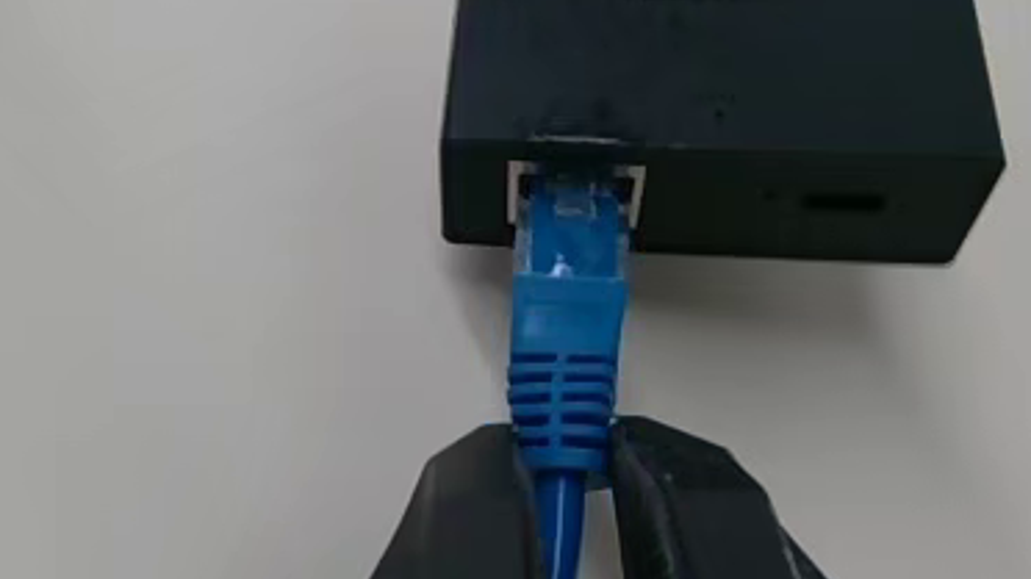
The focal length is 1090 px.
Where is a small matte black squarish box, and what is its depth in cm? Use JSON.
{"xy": [719, 48], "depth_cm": 10.3}
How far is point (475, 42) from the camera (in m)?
0.11
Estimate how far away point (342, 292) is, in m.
0.12
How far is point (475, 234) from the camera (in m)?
0.11
